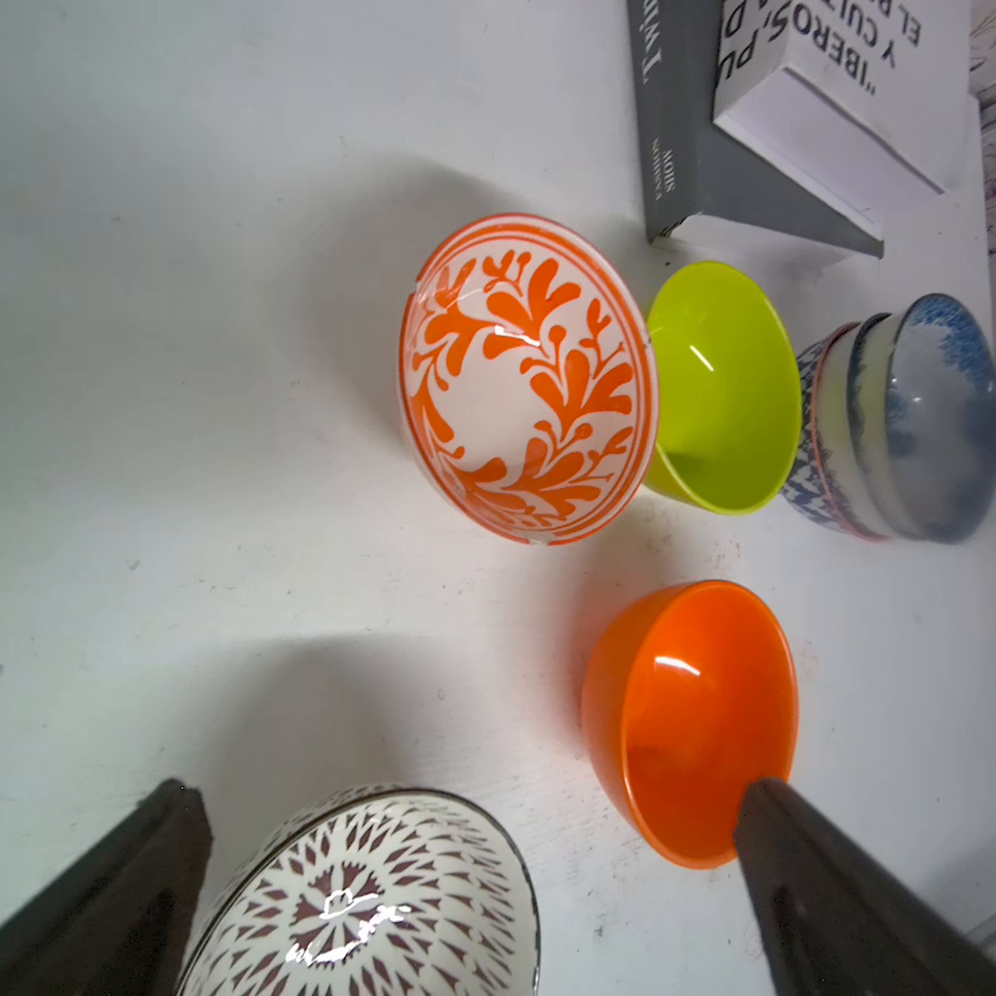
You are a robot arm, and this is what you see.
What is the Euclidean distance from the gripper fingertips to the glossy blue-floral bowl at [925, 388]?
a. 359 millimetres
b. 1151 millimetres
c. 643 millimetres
a.
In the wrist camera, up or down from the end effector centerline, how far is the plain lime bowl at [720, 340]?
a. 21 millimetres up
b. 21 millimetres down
a.
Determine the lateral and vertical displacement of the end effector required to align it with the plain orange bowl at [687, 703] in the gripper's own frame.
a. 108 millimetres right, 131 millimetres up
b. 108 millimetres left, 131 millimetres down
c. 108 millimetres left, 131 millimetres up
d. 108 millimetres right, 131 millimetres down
d.
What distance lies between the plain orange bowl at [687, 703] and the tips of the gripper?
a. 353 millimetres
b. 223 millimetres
b.
